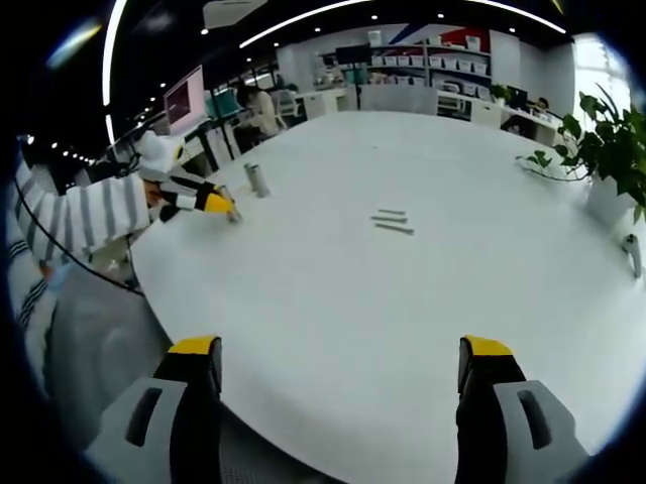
Please report the distance between the lens and the cotter pins located at column 393, row 221. Report lengths in inches. Tell me briefly.

The cotter pins located at column 393, row 221 lies at roughly 11.5 inches from the camera.

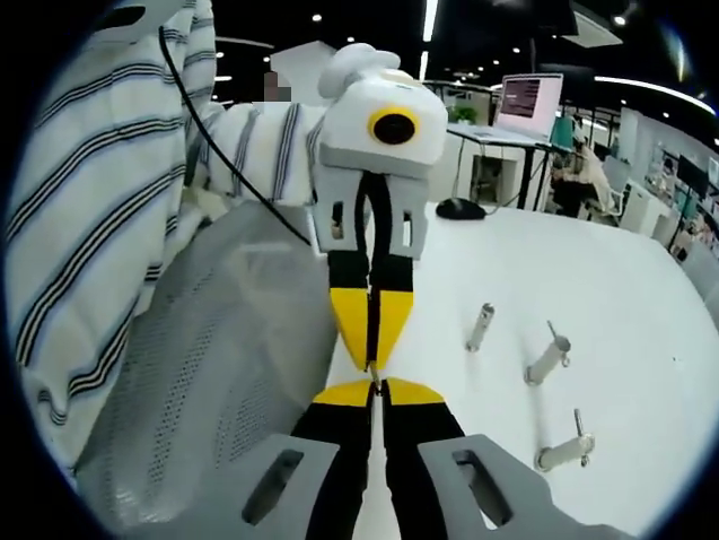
Please report the distance between the lens and the bare pin located at column 482, row 327. Report lengths in inches. Tell me briefly.

The bare pin located at column 482, row 327 lies at roughly 8.1 inches from the camera.

